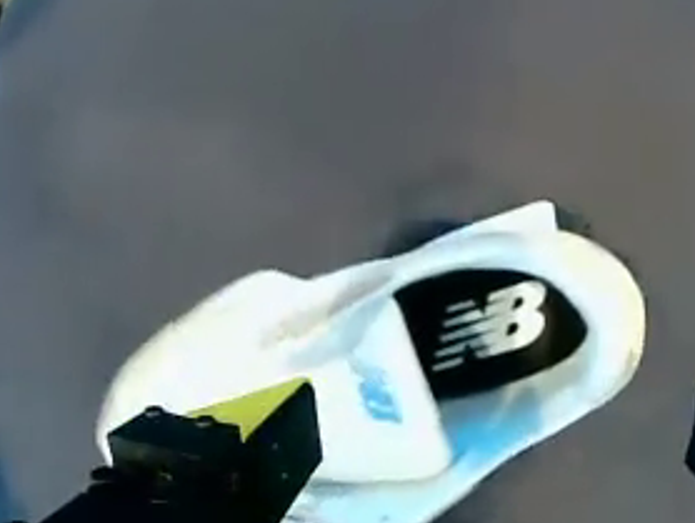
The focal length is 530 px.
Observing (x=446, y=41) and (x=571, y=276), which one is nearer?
(x=571, y=276)

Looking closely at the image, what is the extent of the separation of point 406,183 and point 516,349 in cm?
10.3

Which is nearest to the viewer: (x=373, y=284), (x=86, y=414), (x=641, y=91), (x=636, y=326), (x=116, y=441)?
(x=116, y=441)

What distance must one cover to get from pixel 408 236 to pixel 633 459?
0.596ft

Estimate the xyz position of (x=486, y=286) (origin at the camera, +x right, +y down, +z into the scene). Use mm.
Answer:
(62, 12, 231)

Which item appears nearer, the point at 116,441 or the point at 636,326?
the point at 116,441

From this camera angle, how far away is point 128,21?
1.020 ft

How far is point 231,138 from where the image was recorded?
29.5cm

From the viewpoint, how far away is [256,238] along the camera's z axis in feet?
0.96

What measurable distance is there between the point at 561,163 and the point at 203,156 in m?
0.20

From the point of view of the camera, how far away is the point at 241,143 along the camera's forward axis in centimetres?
29.4

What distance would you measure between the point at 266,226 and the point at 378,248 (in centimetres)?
6.5

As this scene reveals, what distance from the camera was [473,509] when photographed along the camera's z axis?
10.92 inches

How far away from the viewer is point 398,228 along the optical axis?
27.7 cm

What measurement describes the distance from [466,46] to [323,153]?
0.10 meters

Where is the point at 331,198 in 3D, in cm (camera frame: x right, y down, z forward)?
(-0.9, -3.3, 28.4)

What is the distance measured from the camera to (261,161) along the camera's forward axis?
0.957 feet

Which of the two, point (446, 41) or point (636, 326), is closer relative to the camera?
point (636, 326)

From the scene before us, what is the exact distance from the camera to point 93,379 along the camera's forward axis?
327 millimetres

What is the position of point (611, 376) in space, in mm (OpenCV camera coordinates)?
(83, 40, 153)

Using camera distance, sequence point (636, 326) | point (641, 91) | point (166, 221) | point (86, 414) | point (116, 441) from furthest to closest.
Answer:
point (86, 414)
point (166, 221)
point (641, 91)
point (636, 326)
point (116, 441)

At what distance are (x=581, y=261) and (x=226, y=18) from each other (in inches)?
9.83

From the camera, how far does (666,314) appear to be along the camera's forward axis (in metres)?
0.25
